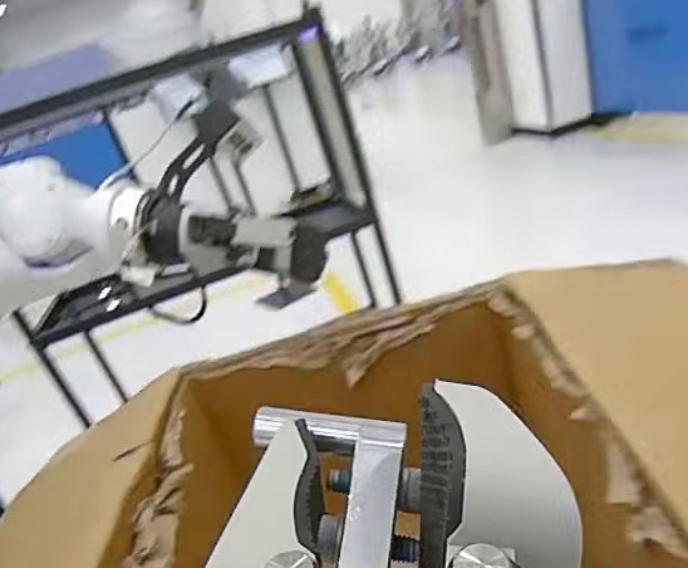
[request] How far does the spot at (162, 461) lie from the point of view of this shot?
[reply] 34cm
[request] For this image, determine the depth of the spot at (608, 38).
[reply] 439cm
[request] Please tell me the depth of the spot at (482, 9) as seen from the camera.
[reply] 465cm
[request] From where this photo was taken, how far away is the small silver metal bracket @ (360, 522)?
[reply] 13cm
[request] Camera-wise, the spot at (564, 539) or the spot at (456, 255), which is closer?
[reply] the spot at (564, 539)
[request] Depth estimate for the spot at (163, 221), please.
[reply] 56cm
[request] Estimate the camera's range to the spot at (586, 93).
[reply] 457cm
